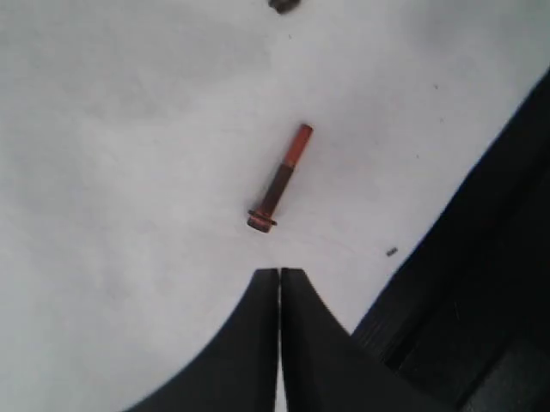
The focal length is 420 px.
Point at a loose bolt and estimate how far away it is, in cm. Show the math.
Location: (279, 176)
Opposite edges: (256, 228), (312, 132)
Apparent size = √((312 − 256)² + (228 − 132)²) = 111 px
Real size ≈ 7.5 cm
Distance from the camera = focal length × real size / apparent size = 420 × 7.5 / 111 = 28.4 cm
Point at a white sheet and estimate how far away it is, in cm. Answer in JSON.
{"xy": [130, 172], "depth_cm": 27.3}
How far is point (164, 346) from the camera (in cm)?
29.7
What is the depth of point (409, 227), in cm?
31.0
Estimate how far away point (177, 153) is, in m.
0.28
